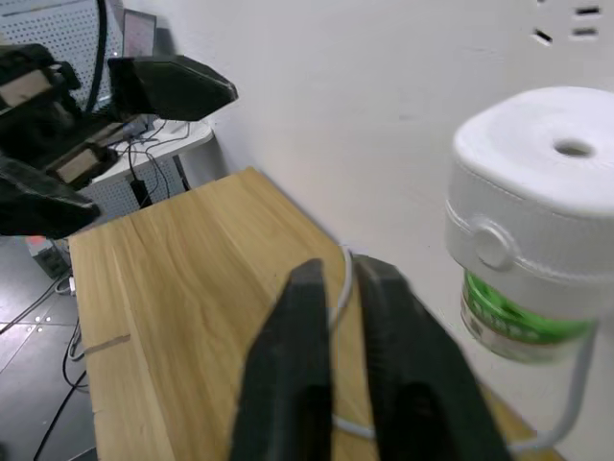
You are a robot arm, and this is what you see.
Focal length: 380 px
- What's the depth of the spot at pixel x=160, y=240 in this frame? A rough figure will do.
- 53cm or so.
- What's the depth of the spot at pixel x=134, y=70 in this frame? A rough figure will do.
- 18cm or so.
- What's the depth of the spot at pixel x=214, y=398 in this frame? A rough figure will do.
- 33cm or so.
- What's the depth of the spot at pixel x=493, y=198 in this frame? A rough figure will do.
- 10cm or so.
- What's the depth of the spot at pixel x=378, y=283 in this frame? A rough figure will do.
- 8cm or so.
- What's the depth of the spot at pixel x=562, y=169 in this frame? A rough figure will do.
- 9cm or so.
